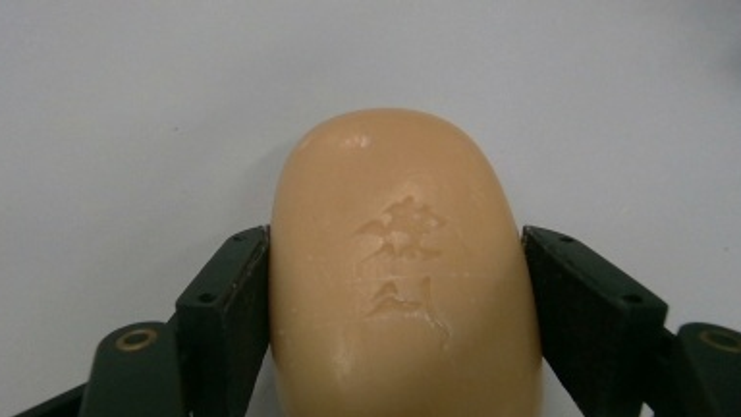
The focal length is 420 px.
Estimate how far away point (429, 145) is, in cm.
9.0
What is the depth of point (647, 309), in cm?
6.4
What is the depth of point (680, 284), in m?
0.117
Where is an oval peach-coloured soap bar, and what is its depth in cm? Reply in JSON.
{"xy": [406, 327], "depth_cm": 7.3}
